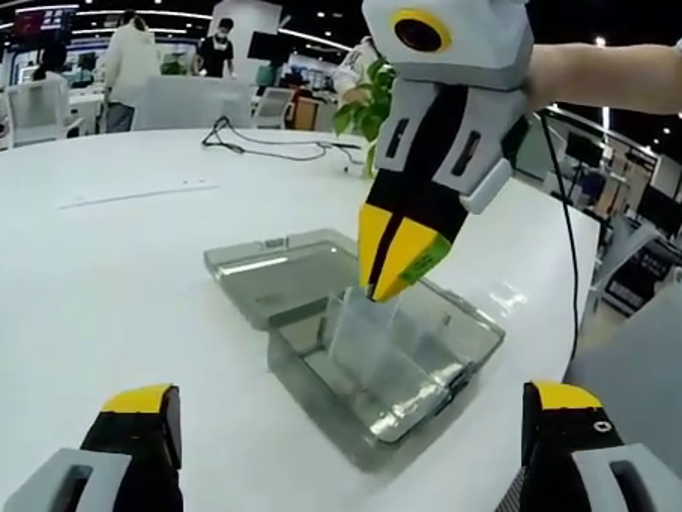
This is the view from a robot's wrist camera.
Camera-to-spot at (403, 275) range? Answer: Maybe 15.6 centimetres.
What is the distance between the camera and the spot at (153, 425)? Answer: I'd say 7.1 centimetres.
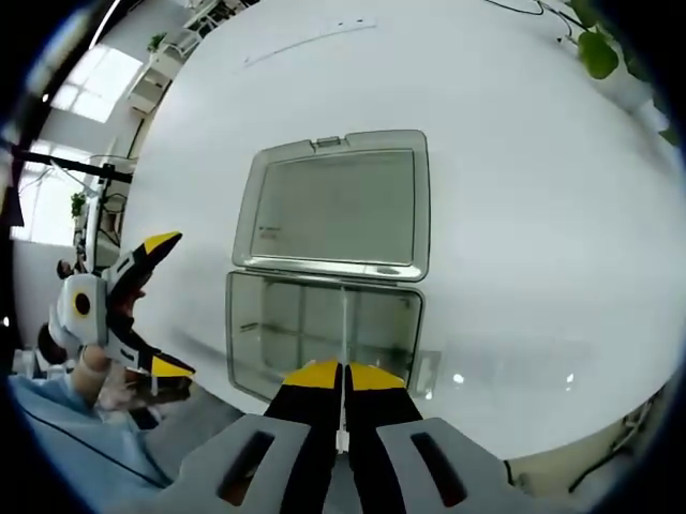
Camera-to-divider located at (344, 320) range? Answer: Maybe 19.2 centimetres.
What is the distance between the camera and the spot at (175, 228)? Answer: I'd say 29.8 centimetres.
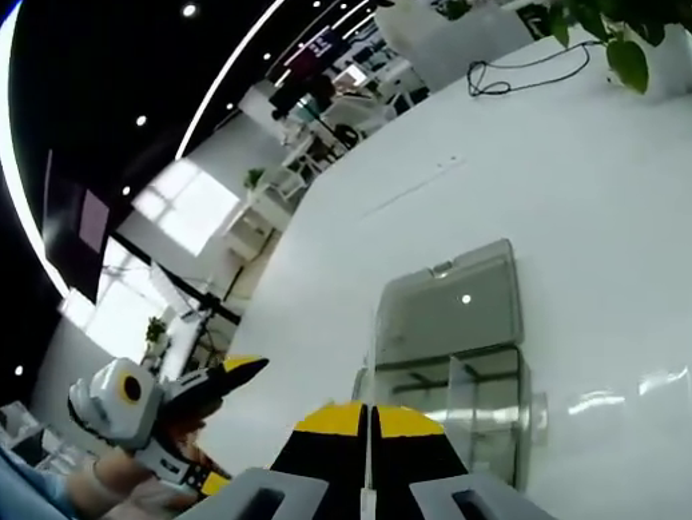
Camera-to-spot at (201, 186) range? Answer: Maybe 498.9 centimetres.
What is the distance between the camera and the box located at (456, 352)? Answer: I'd say 20.4 centimetres.
